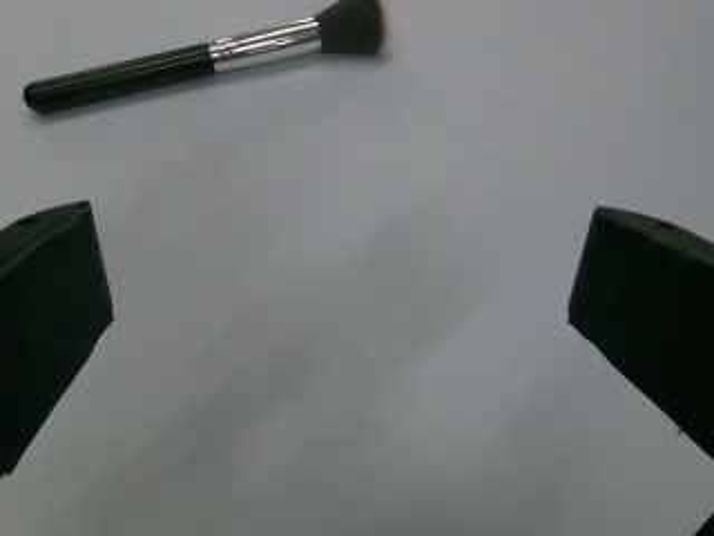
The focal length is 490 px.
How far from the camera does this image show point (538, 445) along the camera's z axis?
15.7 cm

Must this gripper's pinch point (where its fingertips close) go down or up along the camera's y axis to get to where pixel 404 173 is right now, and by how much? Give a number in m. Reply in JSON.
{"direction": "up", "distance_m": 0.032}

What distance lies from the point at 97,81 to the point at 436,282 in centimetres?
15.1

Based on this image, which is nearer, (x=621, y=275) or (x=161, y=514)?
(x=621, y=275)

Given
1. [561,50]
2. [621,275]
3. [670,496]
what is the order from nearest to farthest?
[621,275]
[670,496]
[561,50]

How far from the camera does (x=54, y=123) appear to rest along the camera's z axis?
179 millimetres

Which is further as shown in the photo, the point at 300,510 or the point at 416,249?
the point at 416,249

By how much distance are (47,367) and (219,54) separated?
159mm

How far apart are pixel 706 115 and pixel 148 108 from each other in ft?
0.761

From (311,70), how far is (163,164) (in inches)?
2.90

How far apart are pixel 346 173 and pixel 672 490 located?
0.148 m

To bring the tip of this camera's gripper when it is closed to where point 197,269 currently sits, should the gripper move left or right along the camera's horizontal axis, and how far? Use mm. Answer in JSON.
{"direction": "left", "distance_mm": 50}

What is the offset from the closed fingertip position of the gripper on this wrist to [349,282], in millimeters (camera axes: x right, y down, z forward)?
(2, 10, 62)

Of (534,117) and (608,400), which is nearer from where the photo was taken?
(608,400)

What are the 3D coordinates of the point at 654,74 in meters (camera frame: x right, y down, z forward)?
(0.129, -0.084, 0.223)

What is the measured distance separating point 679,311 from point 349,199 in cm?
12.2

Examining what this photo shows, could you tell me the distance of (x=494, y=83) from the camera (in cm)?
21.1

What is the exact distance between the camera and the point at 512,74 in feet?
0.701

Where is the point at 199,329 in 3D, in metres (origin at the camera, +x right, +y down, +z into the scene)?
(-0.052, 0.020, 0.157)

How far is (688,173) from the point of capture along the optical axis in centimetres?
20.4

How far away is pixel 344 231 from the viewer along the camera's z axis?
0.579 ft

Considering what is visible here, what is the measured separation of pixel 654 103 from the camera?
21.6 cm

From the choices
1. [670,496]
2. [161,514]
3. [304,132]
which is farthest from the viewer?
[304,132]

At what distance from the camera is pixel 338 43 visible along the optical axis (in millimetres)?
204

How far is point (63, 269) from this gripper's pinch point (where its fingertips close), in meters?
0.054

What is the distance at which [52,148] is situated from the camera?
6.90 inches

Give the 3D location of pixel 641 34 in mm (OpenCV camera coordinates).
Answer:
(128, -106, 231)
